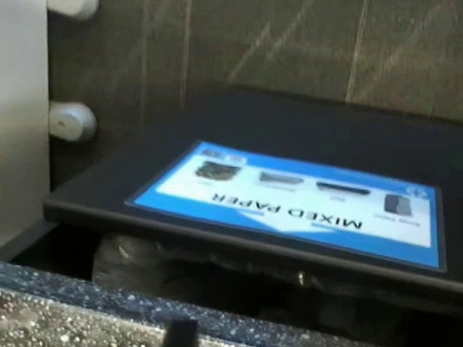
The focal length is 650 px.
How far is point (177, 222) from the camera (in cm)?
58.4
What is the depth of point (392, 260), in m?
0.56
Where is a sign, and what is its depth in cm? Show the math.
Location: (343, 209)
Edge pixels: (165, 172), (442, 229)
Size in the image = sqrt((442 - 165)^2 + (229 - 172)^2) = 283 px
Actual size: about 29.0 cm
Depth = focal length * actual size / size in the image = 650 * 29.0 / 283 = 66.6 cm
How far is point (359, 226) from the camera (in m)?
0.62
